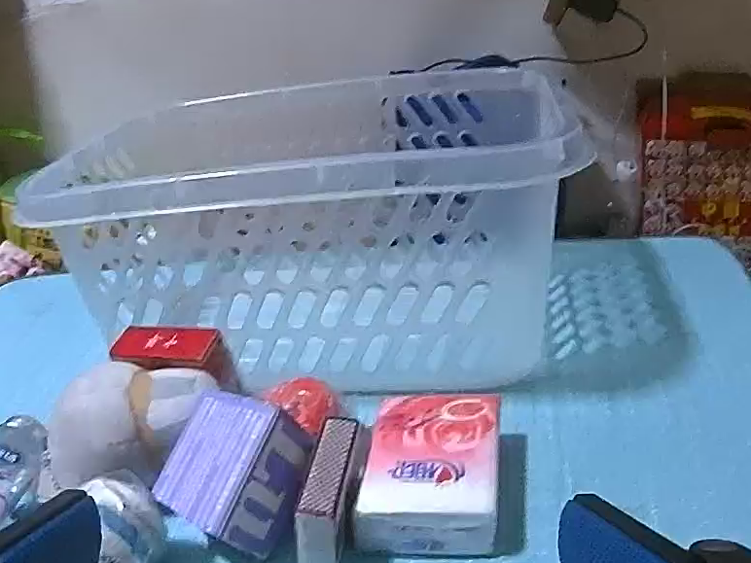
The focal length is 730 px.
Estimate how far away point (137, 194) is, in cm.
30.9
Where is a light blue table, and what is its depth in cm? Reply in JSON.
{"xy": [653, 417], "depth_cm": 31.3}
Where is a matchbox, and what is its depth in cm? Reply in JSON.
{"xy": [327, 505], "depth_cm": 25.7}
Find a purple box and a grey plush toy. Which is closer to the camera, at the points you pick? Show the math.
Purple box: pixel (234, 471), depth ~ 25.8 cm
Grey plush toy: pixel (108, 427), depth ~ 29.1 cm
Compare the depths: 25.8 < 29.1
Closer to the camera: purple box
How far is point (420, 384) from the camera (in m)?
0.354
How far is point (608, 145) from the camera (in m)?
1.030
